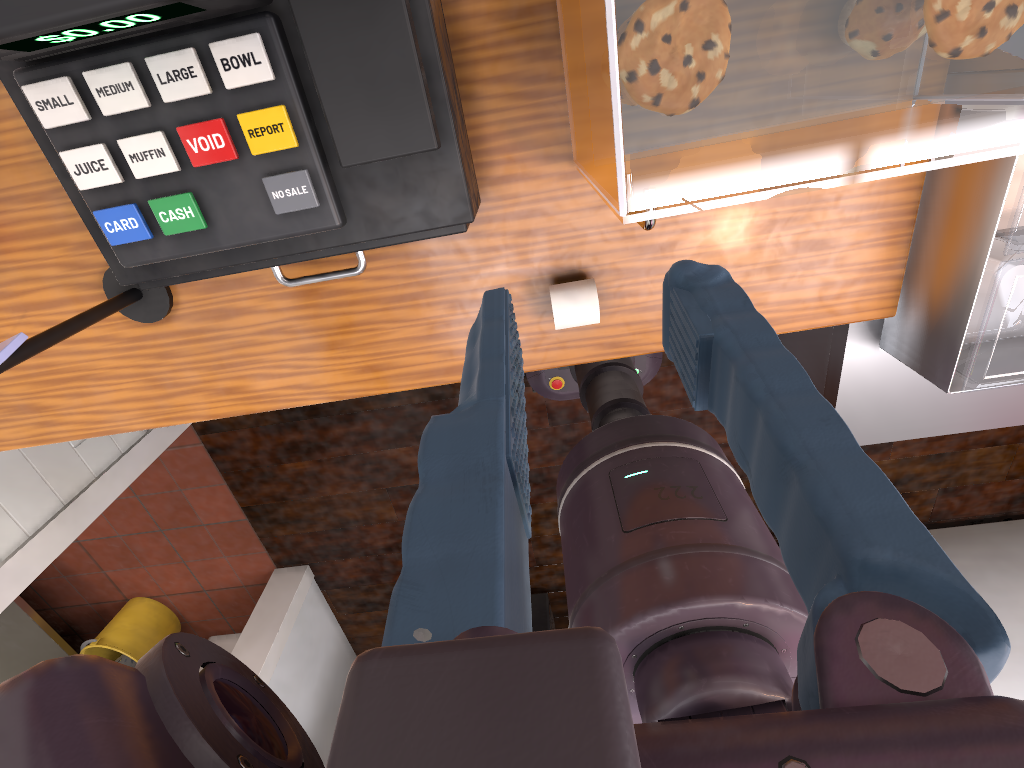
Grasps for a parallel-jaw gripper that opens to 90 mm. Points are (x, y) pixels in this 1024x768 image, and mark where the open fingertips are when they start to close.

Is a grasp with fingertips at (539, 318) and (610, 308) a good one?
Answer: Yes

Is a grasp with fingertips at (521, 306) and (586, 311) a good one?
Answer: No

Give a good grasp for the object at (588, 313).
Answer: [[542, 304], [603, 296]]

